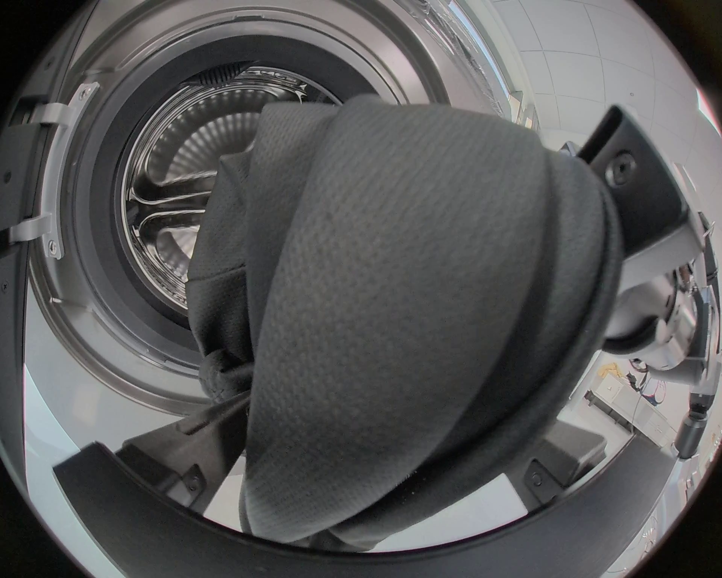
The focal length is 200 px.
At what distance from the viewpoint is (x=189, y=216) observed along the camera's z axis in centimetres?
29.2

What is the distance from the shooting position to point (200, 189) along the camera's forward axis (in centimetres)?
28.0
